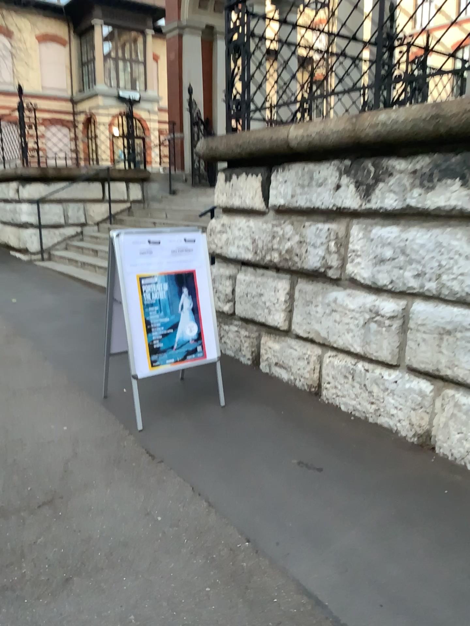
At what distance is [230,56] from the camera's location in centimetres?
417

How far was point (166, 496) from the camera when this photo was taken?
2.47 m

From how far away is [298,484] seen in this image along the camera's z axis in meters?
2.59

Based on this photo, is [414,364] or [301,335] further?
[301,335]

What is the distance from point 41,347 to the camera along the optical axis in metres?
4.41

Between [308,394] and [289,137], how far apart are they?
1792 millimetres

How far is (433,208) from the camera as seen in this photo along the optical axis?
282 centimetres

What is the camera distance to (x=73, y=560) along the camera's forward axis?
6.74 feet

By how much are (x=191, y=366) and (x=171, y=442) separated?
2.35 ft

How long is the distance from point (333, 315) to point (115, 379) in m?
1.67

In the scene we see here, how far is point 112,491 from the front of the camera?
2.50 metres

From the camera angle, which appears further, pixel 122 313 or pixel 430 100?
pixel 122 313

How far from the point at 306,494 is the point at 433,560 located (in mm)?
628

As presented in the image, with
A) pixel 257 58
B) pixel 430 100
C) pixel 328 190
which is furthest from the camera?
pixel 257 58

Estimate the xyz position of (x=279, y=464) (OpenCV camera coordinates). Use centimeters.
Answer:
(24, 84, 277)

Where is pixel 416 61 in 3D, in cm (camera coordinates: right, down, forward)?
(102, -137, 291)

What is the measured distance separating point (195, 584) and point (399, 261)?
2.04 m

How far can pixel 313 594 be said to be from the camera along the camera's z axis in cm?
188

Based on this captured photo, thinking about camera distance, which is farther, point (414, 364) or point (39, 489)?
point (414, 364)

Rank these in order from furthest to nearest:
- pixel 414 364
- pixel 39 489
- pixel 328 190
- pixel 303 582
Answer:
pixel 328 190
pixel 414 364
pixel 39 489
pixel 303 582

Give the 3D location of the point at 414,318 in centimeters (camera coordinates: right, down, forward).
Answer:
(103, 7, 299)

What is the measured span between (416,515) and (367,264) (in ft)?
4.89

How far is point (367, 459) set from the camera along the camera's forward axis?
2.84 m
